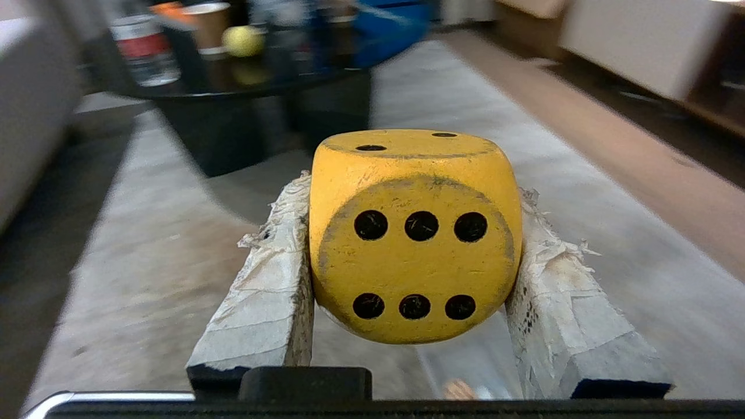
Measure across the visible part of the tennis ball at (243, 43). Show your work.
Actual span ≈ 6.2 cm
Edge pixels: (242, 26), (244, 56)
Apparent span = √((244 - 242)² + (56 - 26)²) = 30 px
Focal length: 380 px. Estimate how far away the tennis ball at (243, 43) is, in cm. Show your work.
Depth = focal length × actual span / apparent span = 380 × 6.2 / 30 = 78.5 cm
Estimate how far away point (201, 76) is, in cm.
78.9
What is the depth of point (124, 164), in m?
1.351
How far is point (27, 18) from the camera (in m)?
1.224
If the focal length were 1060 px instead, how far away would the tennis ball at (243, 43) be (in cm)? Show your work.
Depth = focal length × actual span / apparent span = 1060 × 6.2 / 30 = 219.1 cm
